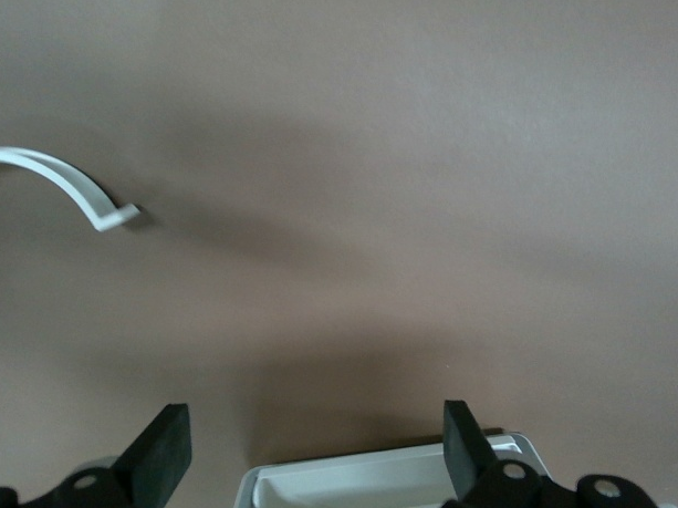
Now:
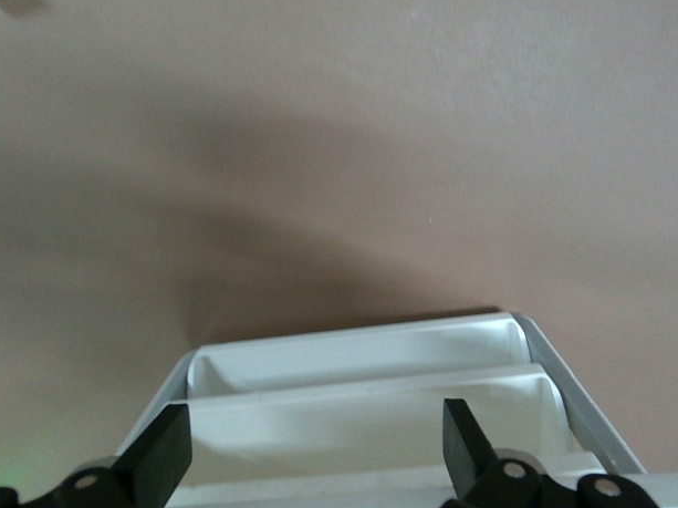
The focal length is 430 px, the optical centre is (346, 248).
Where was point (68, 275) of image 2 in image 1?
[150, 414]
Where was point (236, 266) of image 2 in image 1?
[292, 404]
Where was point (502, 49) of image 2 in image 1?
[502, 250]
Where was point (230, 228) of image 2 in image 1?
[289, 377]
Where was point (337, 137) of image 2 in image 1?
[377, 311]
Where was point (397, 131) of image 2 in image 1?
[423, 306]
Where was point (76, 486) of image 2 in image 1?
on the gripper
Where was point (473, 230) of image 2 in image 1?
[482, 374]
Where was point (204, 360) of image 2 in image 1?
[264, 482]
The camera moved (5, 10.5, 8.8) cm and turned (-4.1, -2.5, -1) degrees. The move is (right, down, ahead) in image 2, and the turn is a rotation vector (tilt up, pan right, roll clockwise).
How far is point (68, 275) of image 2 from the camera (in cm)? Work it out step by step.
In image 1: (150, 414)
Lens distortion: small
Without the rotation = (150, 414) rotated by (4.1, 2.5, 1) degrees = (174, 374)
Shift in x = 174 − 68 = 106 px
Pixels from centre = 174 − 346 = -172 px
Depth = (focal length × move right − pixels from centre × move ahead) ÷ shift = (430 × 5 − (-172) × 8.8) ÷ 106 = (2150 − (-1513.6)) ÷ 106 = 3663.6 ÷ 106 = 34.6 cm
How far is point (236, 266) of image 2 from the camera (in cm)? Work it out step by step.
In image 1: (292, 404)
Lens distortion: small
Without the rotation = (292, 404) rotated by (4.1, 2.5, 1) degrees = (310, 369)
Shift in y = 369 − 266 = 103 px
Pixels from centre = 369 − 248 = 121 px
Depth = (focal length × move down − pixels from centre × move ahead) ÷ shift = (430 × 10.5 − 121 × 8.8) ÷ 103 = (4515 − 1064.8) ÷ 103 = 3450.2 ÷ 103 = 33.5 cm
